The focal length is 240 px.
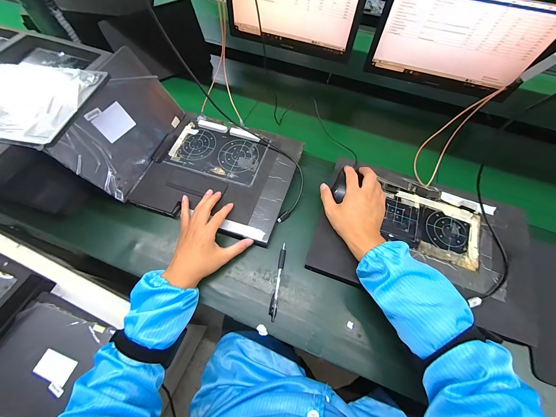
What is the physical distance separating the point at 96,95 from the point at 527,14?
82.9 cm

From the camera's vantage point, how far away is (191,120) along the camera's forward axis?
57.0cm

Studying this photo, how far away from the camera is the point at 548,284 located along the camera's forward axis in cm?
53.8

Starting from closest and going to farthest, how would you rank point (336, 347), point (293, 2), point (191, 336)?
point (336, 347)
point (293, 2)
point (191, 336)

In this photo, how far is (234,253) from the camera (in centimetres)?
43.3

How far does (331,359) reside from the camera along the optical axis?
382 mm

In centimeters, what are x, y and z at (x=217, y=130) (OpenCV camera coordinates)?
(-14.2, -18.3, 55.6)

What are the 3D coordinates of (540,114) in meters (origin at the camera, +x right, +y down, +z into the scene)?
(1.186, -0.427, 1.064)

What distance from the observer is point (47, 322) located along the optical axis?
1.532ft

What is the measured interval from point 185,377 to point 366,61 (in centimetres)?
122.3

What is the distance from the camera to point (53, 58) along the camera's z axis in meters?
0.463

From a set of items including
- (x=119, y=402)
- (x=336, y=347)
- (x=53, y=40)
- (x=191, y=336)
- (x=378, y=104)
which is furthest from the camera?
(x=191, y=336)

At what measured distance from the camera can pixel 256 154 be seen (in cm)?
52.6

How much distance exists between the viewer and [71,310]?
0.507 meters

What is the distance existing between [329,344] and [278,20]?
0.779 m

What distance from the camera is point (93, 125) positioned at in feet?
1.394

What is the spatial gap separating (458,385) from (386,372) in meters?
0.116

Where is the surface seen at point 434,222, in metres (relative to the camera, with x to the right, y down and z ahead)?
(0.311, 0.028, 0.468)

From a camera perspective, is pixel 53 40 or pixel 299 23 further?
pixel 299 23

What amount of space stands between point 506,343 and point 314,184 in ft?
1.457

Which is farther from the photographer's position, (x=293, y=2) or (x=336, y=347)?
(x=293, y=2)

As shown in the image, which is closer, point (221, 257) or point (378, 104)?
point (221, 257)

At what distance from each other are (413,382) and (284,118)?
59.7cm
